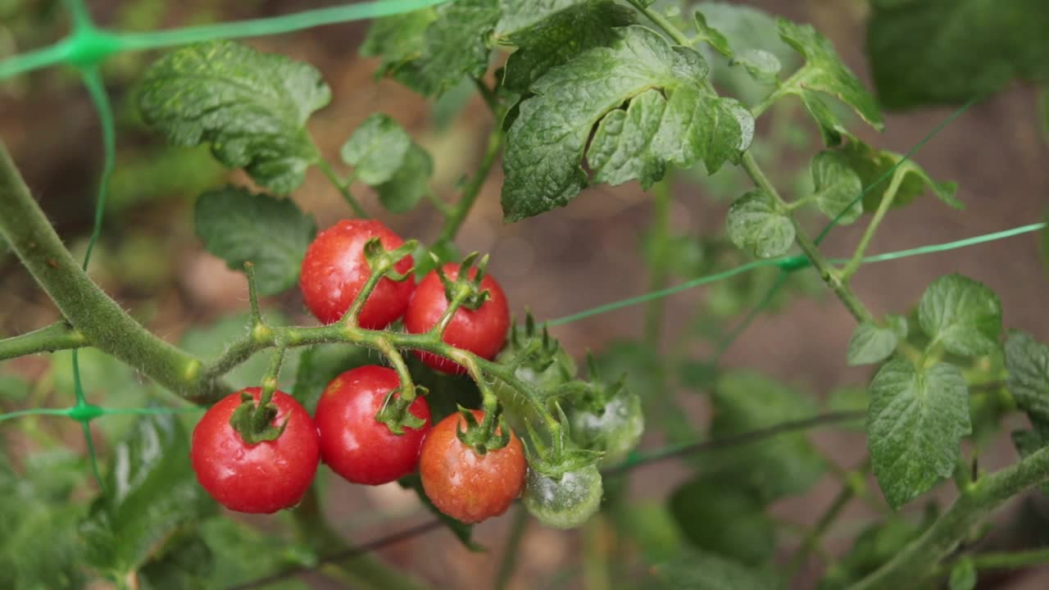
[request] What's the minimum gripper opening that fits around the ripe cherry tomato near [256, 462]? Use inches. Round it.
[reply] Looks like 1 in.
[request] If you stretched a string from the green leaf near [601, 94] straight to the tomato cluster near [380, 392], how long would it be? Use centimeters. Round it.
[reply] About 8 cm apart.
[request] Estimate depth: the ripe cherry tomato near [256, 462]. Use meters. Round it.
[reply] Estimated at 0.30 m.
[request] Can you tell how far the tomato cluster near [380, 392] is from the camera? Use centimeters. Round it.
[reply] It's about 30 cm away.
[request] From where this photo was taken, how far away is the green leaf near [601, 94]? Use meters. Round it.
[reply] The camera is 0.30 m from the green leaf near [601, 94].
